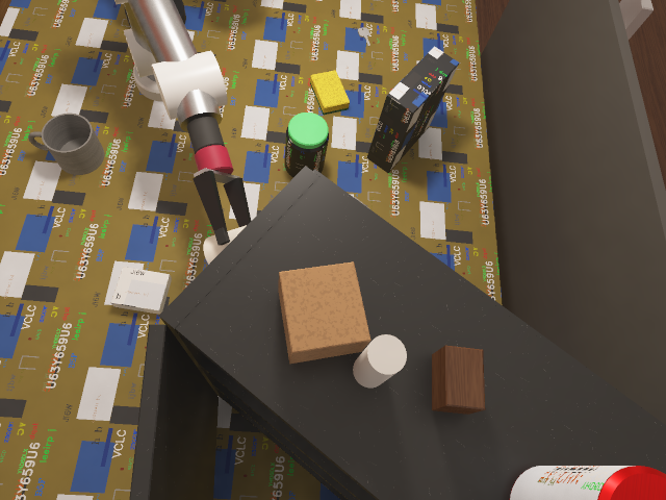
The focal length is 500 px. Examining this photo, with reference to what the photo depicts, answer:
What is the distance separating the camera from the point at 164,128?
1067mm

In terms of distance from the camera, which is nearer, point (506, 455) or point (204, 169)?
point (506, 455)

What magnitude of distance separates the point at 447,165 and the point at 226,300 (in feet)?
2.640

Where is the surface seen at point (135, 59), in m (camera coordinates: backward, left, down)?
(-0.983, 0.388, -0.374)

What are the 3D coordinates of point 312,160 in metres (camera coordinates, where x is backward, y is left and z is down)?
(-0.985, 0.040, -0.175)

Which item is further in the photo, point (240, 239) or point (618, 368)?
point (618, 368)

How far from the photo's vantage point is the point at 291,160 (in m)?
1.000

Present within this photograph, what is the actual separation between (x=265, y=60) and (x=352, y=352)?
0.935 meters

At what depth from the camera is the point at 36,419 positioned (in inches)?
32.26

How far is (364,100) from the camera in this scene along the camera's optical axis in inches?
45.72

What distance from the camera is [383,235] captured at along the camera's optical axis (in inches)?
18.65

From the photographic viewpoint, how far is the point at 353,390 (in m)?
0.414

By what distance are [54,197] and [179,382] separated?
26.46 inches

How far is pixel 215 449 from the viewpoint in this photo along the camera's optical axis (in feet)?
2.722

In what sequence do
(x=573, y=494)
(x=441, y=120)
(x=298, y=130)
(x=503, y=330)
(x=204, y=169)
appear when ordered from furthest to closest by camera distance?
(x=441, y=120) → (x=298, y=130) → (x=204, y=169) → (x=503, y=330) → (x=573, y=494)

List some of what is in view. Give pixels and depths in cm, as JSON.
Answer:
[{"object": "jar", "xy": [306, 143], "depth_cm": 93.9}, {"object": "box", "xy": [323, 311], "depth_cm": 39.1}, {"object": "mug", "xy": [69, 139], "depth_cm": 101.8}]

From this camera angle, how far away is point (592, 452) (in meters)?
0.417

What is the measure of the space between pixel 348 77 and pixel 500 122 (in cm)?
47.5
